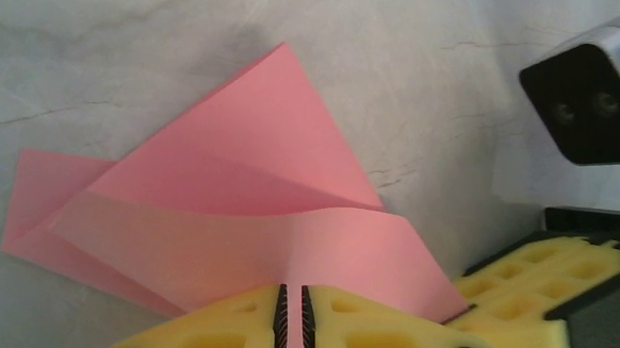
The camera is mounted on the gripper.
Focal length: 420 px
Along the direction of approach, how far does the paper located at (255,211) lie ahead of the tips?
Around 1.6 cm to go.
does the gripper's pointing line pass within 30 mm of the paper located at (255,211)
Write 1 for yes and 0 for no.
1
